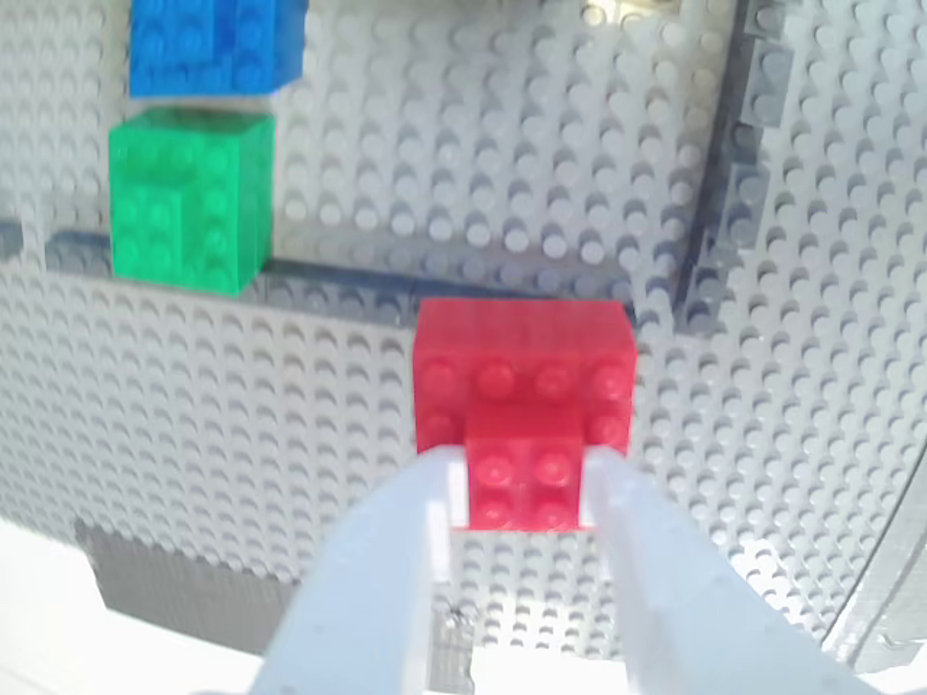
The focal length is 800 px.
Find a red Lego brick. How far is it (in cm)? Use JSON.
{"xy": [548, 361], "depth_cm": 11.8}
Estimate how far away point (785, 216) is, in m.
0.160
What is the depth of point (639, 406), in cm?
18.6
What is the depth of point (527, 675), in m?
0.236
